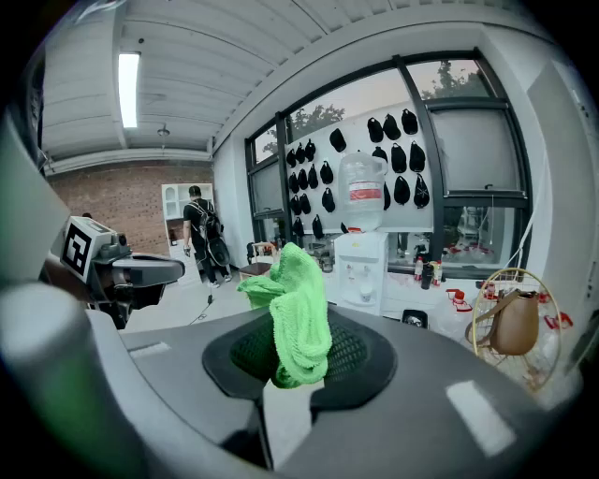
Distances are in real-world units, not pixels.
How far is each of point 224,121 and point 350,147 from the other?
2.354 meters

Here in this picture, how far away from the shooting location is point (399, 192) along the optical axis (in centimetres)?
105.5

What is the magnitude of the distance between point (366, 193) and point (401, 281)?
847 mm

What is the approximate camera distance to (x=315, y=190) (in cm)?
166.1

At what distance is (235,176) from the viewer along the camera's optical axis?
2252 millimetres

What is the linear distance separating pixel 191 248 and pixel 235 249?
82.2 cm

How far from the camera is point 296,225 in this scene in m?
1.889

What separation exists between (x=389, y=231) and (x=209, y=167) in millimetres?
3696

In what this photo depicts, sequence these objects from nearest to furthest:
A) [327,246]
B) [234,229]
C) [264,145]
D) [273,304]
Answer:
1. [273,304]
2. [327,246]
3. [264,145]
4. [234,229]

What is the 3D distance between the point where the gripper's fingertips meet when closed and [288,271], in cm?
2.6

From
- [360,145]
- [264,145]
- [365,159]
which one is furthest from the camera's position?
[264,145]

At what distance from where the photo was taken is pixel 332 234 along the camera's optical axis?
5.407 feet

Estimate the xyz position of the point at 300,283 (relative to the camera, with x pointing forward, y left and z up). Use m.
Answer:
(0.102, 0.001, -0.035)

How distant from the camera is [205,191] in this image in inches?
102.60

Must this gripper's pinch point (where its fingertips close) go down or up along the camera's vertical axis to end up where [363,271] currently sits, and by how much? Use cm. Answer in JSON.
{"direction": "down", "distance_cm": 15.7}

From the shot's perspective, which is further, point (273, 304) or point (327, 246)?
point (327, 246)

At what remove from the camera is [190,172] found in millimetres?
2426

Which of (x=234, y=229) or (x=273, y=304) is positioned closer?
(x=273, y=304)

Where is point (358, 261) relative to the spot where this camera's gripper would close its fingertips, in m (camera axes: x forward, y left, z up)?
(0.701, -0.348, -0.094)

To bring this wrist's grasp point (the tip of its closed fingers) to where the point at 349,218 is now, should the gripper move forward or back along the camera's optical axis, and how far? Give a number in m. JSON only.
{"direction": "forward", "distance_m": 0.724}

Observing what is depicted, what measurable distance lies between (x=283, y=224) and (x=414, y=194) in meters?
1.734

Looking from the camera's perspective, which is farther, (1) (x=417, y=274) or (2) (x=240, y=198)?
(2) (x=240, y=198)

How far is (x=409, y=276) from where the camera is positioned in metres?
1.061

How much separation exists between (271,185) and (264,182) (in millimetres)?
207

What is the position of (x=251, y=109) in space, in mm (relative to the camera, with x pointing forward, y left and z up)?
(1618, 760, 1904)

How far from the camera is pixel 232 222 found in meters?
2.512

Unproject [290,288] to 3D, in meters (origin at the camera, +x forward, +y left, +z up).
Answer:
(0.106, 0.009, -0.040)
